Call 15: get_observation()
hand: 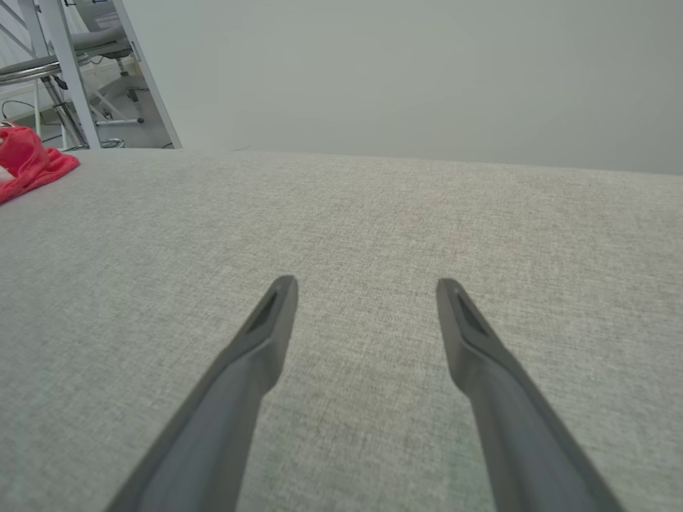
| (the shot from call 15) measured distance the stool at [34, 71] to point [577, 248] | 155.3 centimeters |
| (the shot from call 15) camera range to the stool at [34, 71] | 109.4 centimeters |
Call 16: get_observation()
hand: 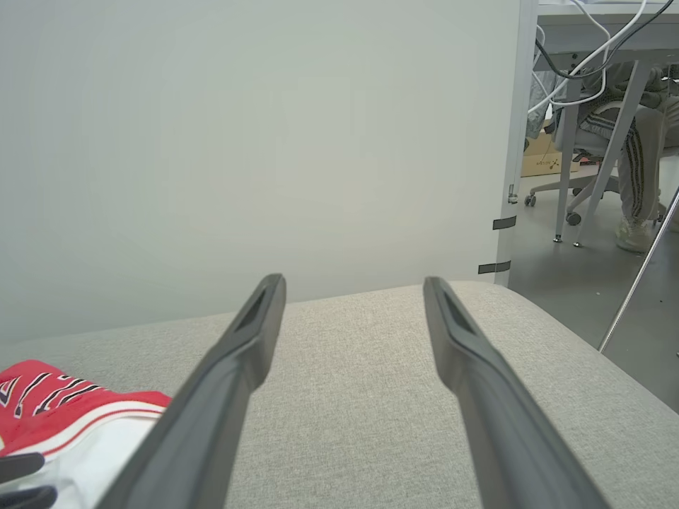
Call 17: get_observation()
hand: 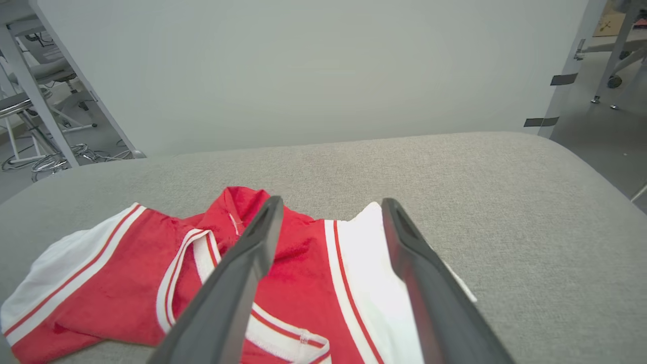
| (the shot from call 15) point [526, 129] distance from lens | 43.1 centimeters |
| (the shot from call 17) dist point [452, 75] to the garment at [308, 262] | 49.4 centimeters |
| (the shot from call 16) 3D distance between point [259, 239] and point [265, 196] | 8.4 centimeters |
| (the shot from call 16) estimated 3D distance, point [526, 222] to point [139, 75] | 182.6 centimeters |
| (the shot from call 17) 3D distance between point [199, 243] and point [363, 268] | 15.8 centimeters |
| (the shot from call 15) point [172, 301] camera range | 16.8 centimeters |
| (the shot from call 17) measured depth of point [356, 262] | 23.1 centimeters |
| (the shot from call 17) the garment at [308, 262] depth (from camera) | 23.8 centimeters |
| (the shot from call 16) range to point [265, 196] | 61.6 centimeters |
